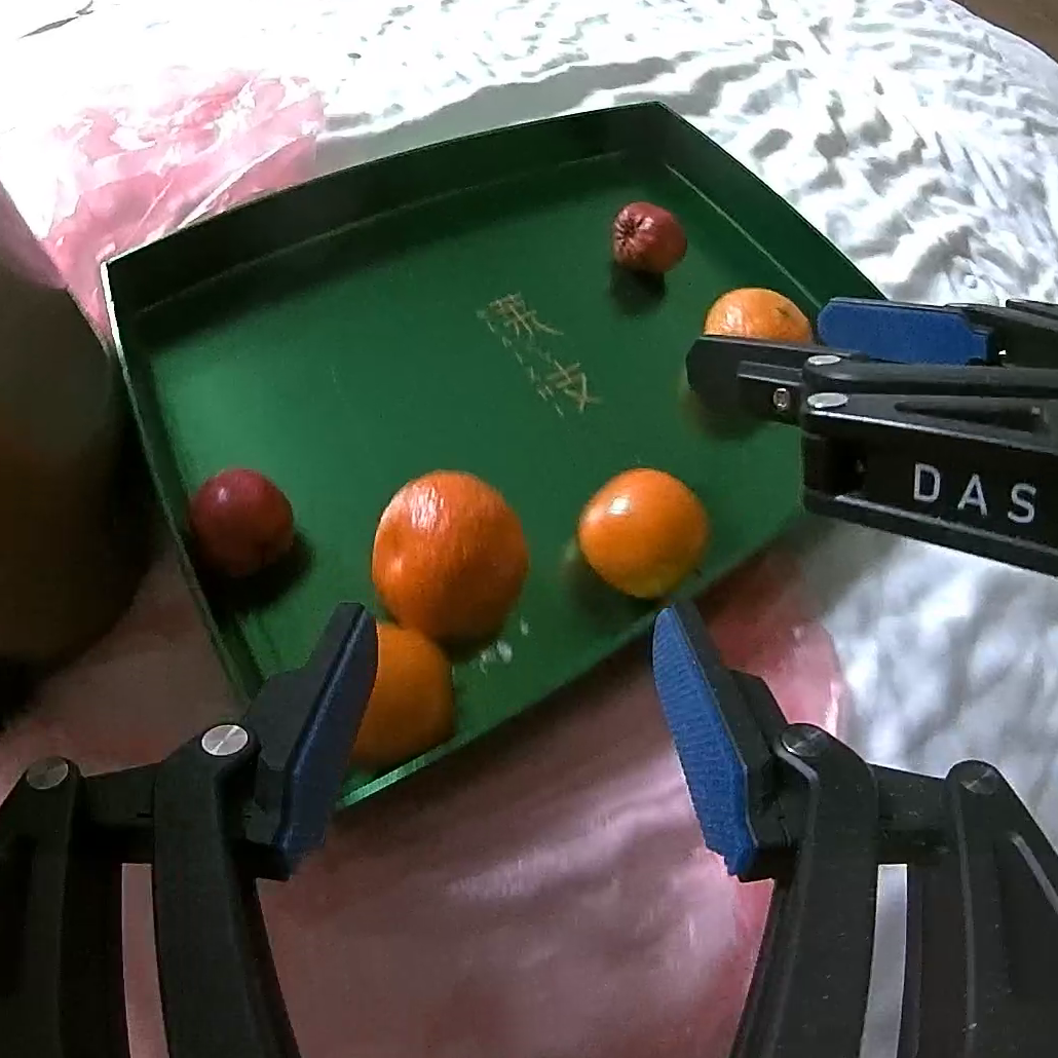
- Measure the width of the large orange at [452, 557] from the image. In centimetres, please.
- Somewhere near 4.1 cm.
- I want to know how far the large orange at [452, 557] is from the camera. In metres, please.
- It's 0.158 m away.
